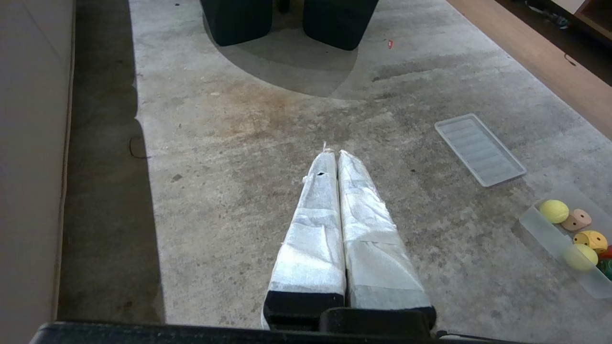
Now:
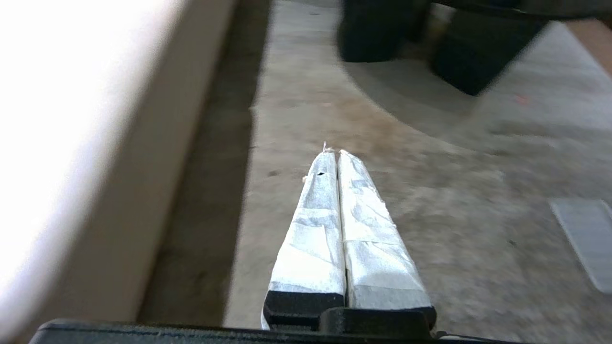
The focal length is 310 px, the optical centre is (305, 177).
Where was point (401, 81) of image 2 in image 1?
[283, 53]
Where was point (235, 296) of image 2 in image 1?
[172, 310]
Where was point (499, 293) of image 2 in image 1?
[413, 216]
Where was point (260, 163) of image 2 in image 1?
[160, 171]
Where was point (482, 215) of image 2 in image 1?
[383, 155]
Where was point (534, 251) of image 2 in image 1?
[432, 171]
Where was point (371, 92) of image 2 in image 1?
[256, 70]
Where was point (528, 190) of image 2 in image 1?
[416, 121]
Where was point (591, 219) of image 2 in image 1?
[468, 130]
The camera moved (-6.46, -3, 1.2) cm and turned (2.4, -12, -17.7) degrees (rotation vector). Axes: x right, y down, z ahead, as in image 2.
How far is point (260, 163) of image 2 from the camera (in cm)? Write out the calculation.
Same point in image 1: (160, 171)
Lens distortion: small
Corrected for the turn = (160, 171) rotated by (-2.4, 12, 17.7) degrees = (238, 153)
Parallax in x = 238 - 260 = -22 px
Pixels from centre = 238 - 305 = -67 px
Depth = (focal length * move right - pixels from centre * move ahead) / parallax = (310 * (-6.46) - (-67) * 1.2) / (-22) = (-2002.6 - (-80.4)) / (-22) = -1922.2 / (-22) = 87.4 cm
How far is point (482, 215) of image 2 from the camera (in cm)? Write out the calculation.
Same point in image 1: (383, 155)
Lens distortion: small
Corrected for the turn = (383, 155) rotated by (-2.4, 12, 17.7) degrees = (457, 204)
Parallax in x = 457 - 482 = -25 px
Pixels from centre = 457 - 305 = 152 px
Depth = (focal length * move right - pixels from centre * move ahead) / parallax = (310 * (-6.46) - 152 * 1.2) / (-25) = (-2002.6 - 182.4) / (-25) = -2185 / (-25) = 87.4 cm
